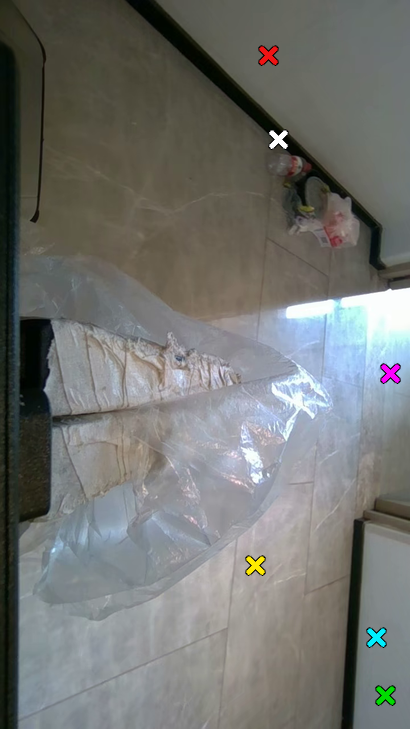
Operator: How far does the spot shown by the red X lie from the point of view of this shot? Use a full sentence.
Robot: From the viewpoint of this photo, the spot shown by the red X is 1.0 meters away.
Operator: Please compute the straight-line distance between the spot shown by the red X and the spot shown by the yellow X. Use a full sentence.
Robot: The vector from the spot shown by the red X to the spot shown by the yellow X has a length of 1.5 meters.
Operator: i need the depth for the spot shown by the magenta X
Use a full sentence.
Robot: The z-distance from the camera to the spot shown by the magenta X is 1.9 meters.
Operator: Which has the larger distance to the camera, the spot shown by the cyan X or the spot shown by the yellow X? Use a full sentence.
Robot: Of the pair the spot shown by the cyan X and the spot shown by the yellow X, the one farther out is the spot shown by the cyan X.
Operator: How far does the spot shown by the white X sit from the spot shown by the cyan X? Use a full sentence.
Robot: As the crow flies, the spot shown by the cyan X to the spot shown by the white X is 1.9 meters.
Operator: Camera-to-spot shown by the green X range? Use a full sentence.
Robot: By my estimate, the spot shown by the green X is 1.4 meters from the camera.
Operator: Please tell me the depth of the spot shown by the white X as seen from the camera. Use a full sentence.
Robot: The camera sees the spot shown by the white X at a depth of 1.3 meters.
